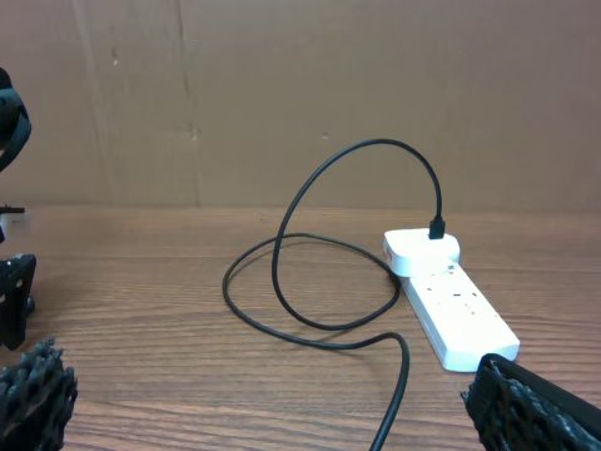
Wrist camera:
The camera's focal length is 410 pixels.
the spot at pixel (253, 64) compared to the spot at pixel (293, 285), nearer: the spot at pixel (293, 285)
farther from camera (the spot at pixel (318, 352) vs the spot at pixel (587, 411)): the spot at pixel (318, 352)
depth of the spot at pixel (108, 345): 36 cm
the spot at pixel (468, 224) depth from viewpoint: 59 cm
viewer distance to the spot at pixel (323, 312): 41 cm
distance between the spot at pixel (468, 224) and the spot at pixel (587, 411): 56 cm
